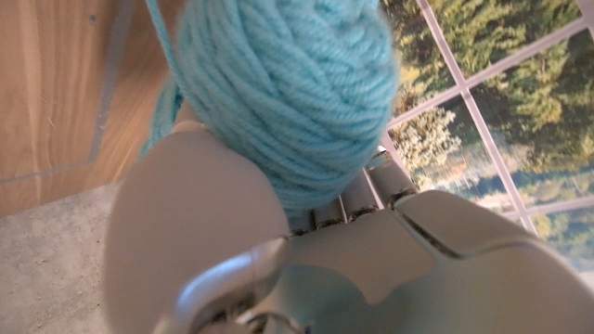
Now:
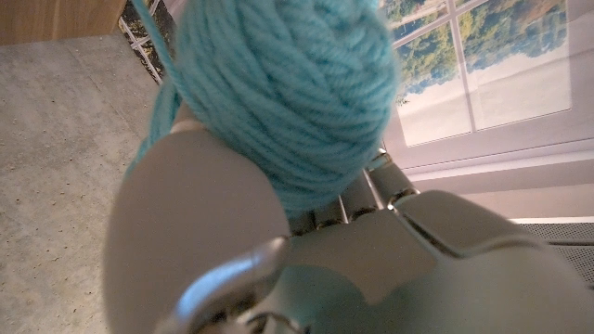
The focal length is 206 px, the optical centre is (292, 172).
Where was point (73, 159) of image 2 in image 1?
[101, 305]
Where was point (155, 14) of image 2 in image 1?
hidden
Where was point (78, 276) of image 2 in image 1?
out of view
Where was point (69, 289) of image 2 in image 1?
out of view
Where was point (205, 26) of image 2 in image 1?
moved
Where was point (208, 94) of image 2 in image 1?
moved
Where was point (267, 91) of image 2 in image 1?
moved
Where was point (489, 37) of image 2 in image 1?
[579, 243]
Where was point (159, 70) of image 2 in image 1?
hidden
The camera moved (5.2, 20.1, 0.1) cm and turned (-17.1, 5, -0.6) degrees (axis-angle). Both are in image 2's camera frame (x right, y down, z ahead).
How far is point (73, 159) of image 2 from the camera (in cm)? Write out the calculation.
In image 1: (101, 305)
Lens distortion: small, but non-square pixels can throw off triangulation
Estimated depth ~ 62.4 cm
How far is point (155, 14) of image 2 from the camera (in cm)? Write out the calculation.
In image 1: hidden, so can't triangulate
Estimated depth ~ 61.8 cm
